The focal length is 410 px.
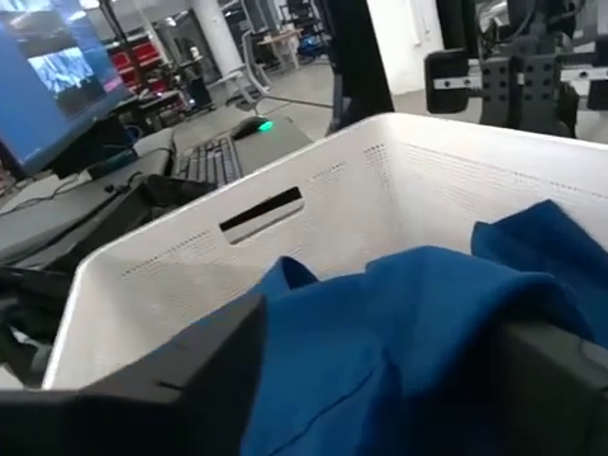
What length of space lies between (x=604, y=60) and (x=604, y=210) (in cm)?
19.7

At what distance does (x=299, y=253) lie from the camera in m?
0.381

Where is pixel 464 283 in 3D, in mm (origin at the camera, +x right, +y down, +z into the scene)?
(38, 13, 95)

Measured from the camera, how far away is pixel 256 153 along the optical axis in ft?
3.084

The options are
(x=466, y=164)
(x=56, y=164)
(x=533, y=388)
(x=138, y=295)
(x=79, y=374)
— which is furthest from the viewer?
(x=56, y=164)

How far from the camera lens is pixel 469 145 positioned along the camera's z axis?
284 millimetres

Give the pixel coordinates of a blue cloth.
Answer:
(423, 316)

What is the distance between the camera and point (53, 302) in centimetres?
35.8

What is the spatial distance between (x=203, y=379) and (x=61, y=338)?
20.3cm

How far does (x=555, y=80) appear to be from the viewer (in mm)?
344

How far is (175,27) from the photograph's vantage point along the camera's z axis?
4.724 meters

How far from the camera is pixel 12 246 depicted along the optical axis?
71.5cm

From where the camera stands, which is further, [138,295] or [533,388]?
[138,295]

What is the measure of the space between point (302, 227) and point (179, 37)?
5087 mm

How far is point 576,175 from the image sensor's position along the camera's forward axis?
217 mm

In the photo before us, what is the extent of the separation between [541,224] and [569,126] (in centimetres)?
20.3

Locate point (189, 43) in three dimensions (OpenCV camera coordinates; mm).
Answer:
(-1313, -2120, 4792)

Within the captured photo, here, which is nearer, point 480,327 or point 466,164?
point 480,327
